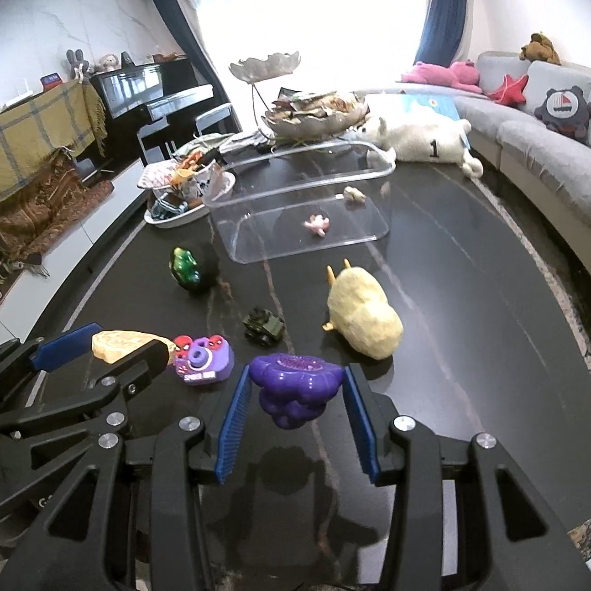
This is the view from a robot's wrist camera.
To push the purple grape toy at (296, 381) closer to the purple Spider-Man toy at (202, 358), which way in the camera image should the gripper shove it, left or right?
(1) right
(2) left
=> 2
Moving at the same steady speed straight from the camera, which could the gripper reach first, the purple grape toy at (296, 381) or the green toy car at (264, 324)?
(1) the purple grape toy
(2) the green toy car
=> 1
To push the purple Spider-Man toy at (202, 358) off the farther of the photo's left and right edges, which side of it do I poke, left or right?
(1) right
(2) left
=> 2
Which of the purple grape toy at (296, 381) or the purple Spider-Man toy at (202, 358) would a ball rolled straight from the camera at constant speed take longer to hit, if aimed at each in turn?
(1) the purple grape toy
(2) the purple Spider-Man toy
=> 2
